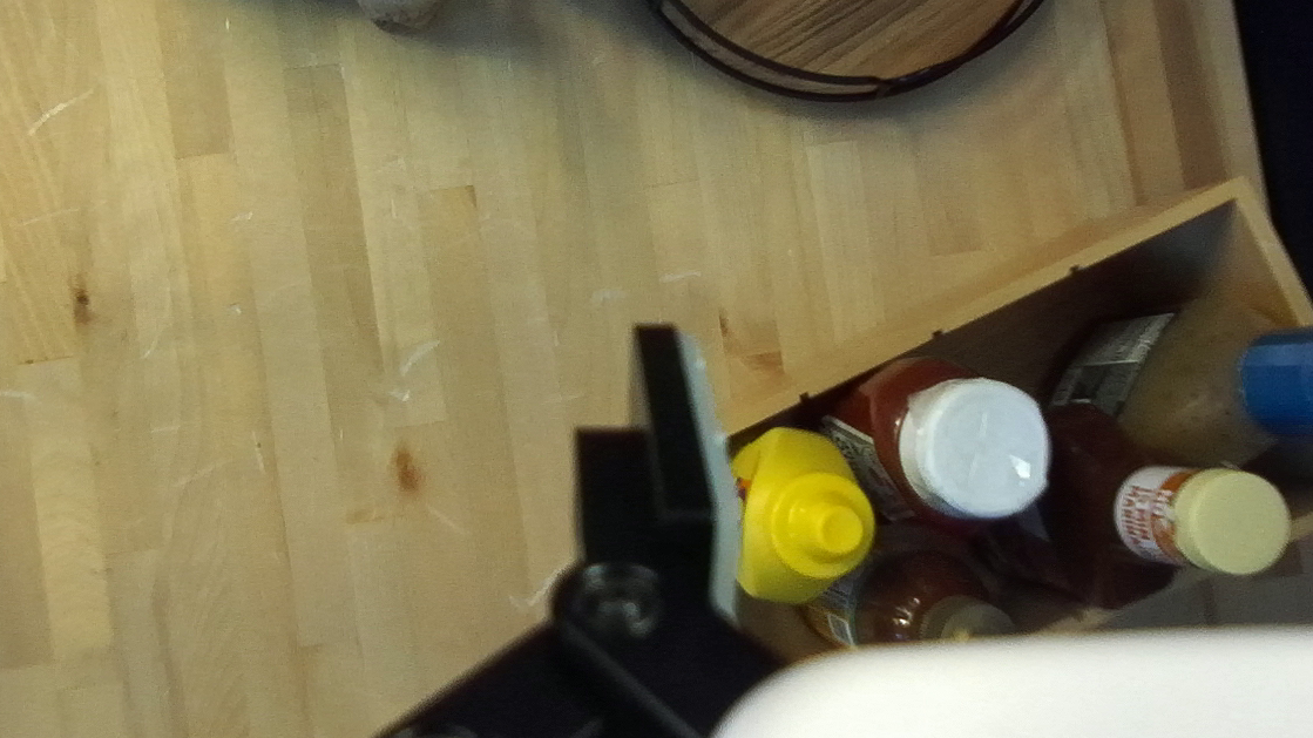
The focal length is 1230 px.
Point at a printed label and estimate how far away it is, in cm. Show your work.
Position in the image: (1149, 489)
Opposite edges: (1148, 559), (1157, 466)
Apparent span = √((1157 - 1148)² + (559 - 466)²) = 93 px
Real span ≈ 3.4 cm
Distance = focal length × real span / apparent span = 1230 × 3.4 / 93 = 45.0 cm
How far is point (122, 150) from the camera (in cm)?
59.3
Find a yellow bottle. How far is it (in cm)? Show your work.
Position in the image: (805, 520)
Opposite edges: (800, 430), (808, 601)
Apparent span = √((808 - 800)² + (601 - 430)²) = 171 px
Real span ≈ 6.6 cm
Distance = focal length × real span / apparent span = 1230 × 6.6 / 171 = 47.5 cm
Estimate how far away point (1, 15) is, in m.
0.592
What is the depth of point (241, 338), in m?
0.592
